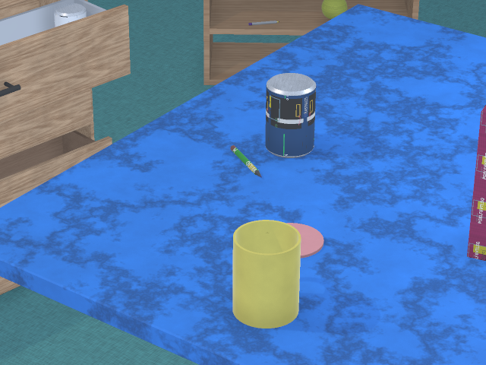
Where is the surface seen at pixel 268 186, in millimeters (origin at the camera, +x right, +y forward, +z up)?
(37, 2069, -6)

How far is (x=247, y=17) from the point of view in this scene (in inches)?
160.81

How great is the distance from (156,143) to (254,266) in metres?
0.52

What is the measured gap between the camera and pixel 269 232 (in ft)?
5.84

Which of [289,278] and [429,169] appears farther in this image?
[429,169]

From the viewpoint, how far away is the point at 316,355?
5.600 feet

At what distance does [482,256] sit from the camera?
1.89 m

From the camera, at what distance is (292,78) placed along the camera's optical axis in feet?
7.00

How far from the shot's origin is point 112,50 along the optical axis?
9.536 feet

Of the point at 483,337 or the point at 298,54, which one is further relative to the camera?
the point at 298,54

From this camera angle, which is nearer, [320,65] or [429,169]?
[429,169]

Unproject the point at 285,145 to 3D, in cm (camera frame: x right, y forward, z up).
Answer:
(6.4, 213.3, 5.5)

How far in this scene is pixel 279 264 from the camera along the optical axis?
1.71 meters

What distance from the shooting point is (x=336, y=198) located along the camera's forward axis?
204.1cm

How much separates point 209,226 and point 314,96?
0.925 feet

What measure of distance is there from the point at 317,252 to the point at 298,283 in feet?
0.53

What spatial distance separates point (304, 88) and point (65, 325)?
44.72 inches

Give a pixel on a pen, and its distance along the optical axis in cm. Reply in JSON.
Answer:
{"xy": [245, 160], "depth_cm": 212.2}
